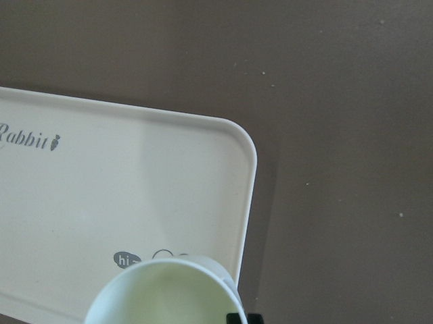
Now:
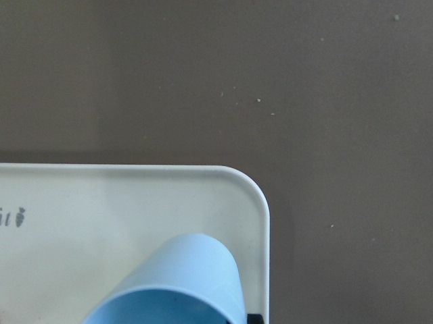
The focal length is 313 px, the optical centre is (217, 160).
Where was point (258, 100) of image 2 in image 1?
[263, 73]
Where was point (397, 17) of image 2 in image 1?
[382, 21]
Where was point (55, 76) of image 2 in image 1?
[105, 33]
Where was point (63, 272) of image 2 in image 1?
[81, 193]
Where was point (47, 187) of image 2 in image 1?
[81, 121]
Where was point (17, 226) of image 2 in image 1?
[51, 150]
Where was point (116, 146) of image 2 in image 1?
[144, 95]
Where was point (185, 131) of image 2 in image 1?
[200, 90]
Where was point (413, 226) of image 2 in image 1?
[372, 192]
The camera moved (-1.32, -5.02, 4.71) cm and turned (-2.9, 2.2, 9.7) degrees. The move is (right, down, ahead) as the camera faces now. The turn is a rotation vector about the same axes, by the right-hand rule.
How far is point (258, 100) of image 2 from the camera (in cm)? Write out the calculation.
Same point in image 1: (263, 73)
Lens distortion: small
Without the rotation = (263, 73) rotated by (2.9, -2.2, -9.7) degrees = (235, 51)
Disparity in y = 51 − 100 = -49 px
Pixels from centre = 51 − 160 = -109 px
Depth = (focal length × move down − pixels from centre × move ahead) / disparity = (313 × (-5.02) − (-109) × 4.71) / (-49) = (-1571.26 − (-513.39)) / (-49) = -1057.87 / (-49) = 21.6 cm
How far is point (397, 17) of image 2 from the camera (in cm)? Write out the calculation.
Same point in image 1: (382, 21)
Lens distortion: small
Without the rotation = (382, 21) rotated by (2.9, -2.2, -9.7) degrees = (344, -21)
Disparity in x = 344 − 397 = -53 px
Pixels from centre = 344 − 217 = 127 px
Depth = (focal length × move right − pixels from centre × move ahead) / disparity = (313 × (-1.32) − 127 × 4.71) / (-53) = (-413.16 − 598.17) / (-53) = -1011.33 / (-53) = 19.1 cm
